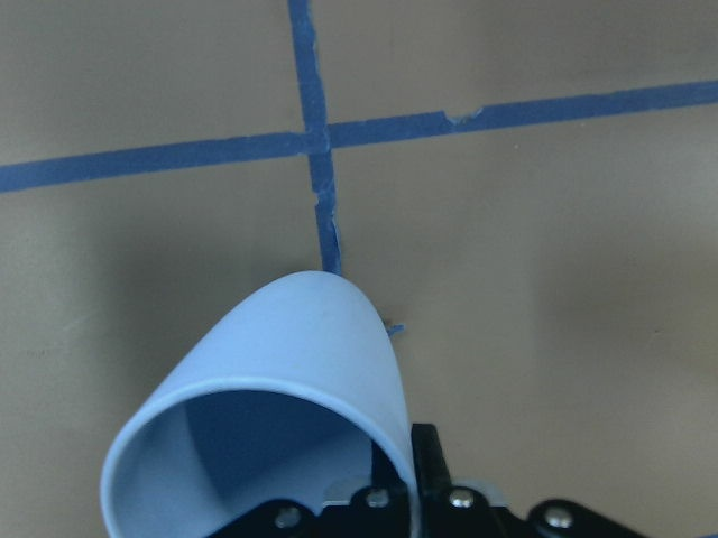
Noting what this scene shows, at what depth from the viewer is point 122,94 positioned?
0.20m

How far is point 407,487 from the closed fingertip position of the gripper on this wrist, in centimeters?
3.7

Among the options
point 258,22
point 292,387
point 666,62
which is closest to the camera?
point 292,387

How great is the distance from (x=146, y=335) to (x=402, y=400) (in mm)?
126

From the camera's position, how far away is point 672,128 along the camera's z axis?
231 millimetres

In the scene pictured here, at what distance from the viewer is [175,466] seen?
14.9 centimetres

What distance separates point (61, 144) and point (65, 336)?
0.08m

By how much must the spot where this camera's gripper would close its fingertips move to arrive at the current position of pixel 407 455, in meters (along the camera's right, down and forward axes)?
(-0.001, -0.011, -0.030)

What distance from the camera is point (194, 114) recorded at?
0.21m

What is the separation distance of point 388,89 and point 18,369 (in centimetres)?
19.7

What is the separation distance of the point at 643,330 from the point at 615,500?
0.308ft

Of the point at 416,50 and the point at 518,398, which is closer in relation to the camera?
the point at 416,50

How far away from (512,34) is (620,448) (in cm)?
20.7

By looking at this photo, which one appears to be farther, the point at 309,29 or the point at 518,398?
the point at 518,398

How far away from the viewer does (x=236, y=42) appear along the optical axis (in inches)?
8.01

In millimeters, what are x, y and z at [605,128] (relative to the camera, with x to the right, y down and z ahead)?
(106, -62, 227)

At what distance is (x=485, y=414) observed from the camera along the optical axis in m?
0.25

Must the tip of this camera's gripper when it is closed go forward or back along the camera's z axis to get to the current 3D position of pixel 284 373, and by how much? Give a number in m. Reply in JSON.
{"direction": "back", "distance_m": 0.038}

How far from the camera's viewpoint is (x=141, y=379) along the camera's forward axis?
0.23 meters

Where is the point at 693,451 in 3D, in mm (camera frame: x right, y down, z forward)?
(173, 94, 270)

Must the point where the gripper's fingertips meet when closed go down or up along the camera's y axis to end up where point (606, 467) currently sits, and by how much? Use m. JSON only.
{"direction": "down", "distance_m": 0.044}

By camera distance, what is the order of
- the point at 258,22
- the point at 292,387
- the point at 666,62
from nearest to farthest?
the point at 292,387
the point at 258,22
the point at 666,62

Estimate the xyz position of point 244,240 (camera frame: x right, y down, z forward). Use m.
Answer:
(-0.050, -0.013, 0.221)

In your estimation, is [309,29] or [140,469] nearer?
[140,469]

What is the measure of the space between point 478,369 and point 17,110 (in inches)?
8.74

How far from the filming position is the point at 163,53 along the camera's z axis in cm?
20.1

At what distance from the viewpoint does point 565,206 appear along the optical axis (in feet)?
0.77
